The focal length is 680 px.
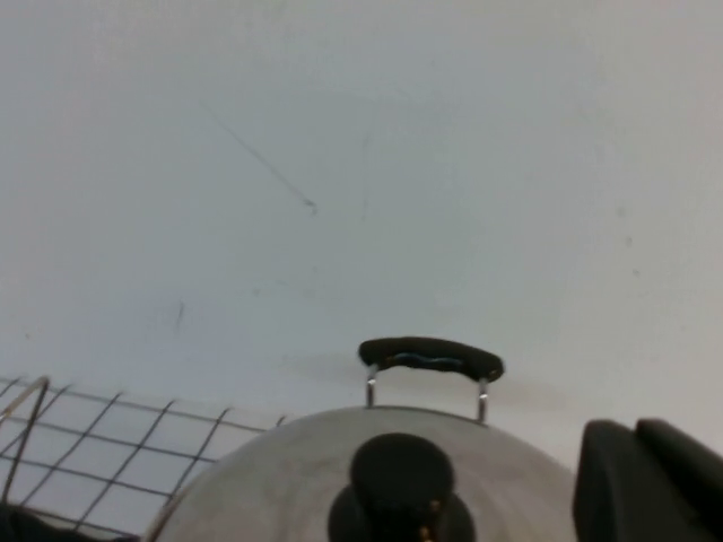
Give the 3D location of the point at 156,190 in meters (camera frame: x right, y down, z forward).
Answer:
(-0.145, -0.068, 0.490)

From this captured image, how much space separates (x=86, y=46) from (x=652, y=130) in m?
0.354

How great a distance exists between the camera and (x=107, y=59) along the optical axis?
447 mm

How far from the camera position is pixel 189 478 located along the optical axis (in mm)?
492

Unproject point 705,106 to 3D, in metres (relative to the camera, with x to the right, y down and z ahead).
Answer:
(0.192, -0.100, 0.385)

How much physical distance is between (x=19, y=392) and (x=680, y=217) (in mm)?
513

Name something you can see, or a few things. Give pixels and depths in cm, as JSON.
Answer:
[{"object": "knob", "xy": [398, 480], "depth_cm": 23.1}]

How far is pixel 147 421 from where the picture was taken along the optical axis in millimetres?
541

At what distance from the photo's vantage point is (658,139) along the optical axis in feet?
1.311

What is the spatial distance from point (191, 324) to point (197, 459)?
10.5 cm

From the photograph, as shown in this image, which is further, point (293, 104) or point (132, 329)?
point (132, 329)

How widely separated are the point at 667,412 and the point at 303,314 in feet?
0.897

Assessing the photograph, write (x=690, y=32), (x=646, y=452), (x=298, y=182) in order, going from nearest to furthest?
(x=646, y=452), (x=690, y=32), (x=298, y=182)

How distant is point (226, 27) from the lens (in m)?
0.422

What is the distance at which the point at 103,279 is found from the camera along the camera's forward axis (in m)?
0.540

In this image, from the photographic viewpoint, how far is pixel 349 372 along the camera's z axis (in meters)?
0.537

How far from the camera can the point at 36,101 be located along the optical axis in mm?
472

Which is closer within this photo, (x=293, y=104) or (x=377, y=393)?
(x=293, y=104)
